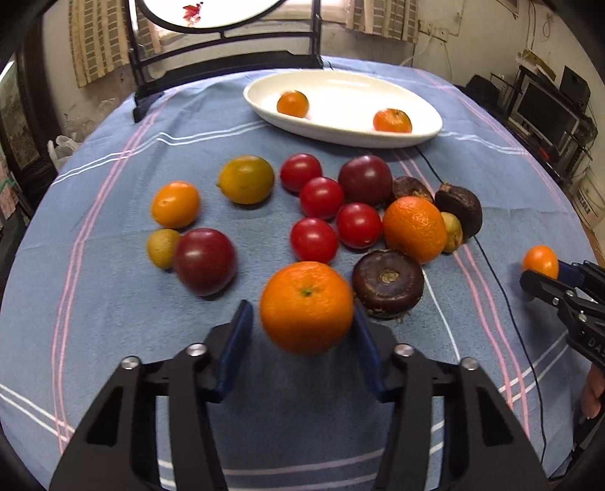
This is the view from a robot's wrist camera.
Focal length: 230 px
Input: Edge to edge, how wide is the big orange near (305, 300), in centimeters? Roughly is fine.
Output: About 4 cm.
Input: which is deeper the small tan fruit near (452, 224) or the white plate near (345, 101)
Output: The white plate.
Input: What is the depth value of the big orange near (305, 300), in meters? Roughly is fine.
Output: About 0.09 m.
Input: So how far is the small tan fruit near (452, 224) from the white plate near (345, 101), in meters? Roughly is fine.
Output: About 0.25 m.
